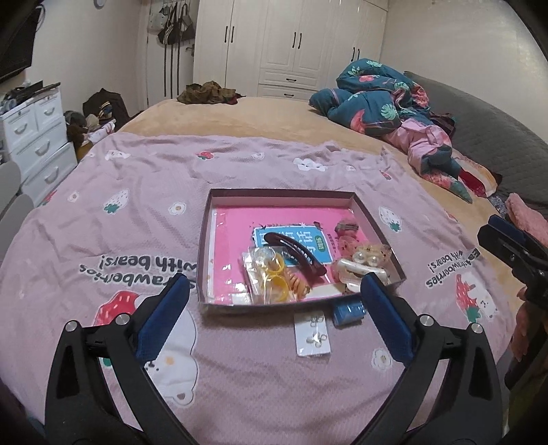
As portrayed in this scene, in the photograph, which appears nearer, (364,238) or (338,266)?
(338,266)

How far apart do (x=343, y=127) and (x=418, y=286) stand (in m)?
1.02

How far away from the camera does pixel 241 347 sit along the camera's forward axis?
0.21 metres

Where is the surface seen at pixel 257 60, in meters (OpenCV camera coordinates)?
(-0.191, -1.868, 1.984)

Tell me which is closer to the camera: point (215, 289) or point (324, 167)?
point (215, 289)

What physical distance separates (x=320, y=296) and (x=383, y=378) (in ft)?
0.50

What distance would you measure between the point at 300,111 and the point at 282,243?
1.20 meters

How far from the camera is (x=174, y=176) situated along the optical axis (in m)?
0.45

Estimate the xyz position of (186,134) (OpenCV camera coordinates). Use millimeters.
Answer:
(-327, -314, 703)

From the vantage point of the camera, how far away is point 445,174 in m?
0.71

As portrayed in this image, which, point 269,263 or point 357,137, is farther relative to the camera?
point 357,137

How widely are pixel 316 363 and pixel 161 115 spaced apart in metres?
1.20

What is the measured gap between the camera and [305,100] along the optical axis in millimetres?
2405

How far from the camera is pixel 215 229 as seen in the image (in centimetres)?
35.5

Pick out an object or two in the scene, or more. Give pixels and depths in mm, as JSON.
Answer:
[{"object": "shallow box tray", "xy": [206, 246], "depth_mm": 306}, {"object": "small blue box", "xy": [348, 312], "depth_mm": 246}, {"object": "pink strawberry-print blanket", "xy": [137, 219], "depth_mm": 330}, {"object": "white earring card", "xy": [312, 334], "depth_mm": 231}]

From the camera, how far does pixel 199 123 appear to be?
32.07 inches

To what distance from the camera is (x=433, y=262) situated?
0.35 metres

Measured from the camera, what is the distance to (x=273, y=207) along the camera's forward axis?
0.42m
